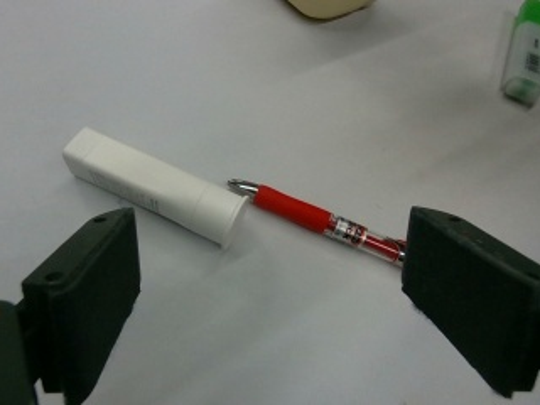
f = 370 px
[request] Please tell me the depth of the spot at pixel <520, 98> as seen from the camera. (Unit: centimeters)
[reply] 27.2
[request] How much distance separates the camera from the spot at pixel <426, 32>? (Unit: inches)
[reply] 11.9
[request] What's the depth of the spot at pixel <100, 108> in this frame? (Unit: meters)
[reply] 0.204
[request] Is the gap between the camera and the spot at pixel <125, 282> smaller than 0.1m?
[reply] yes
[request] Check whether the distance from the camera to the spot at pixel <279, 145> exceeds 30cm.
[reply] no
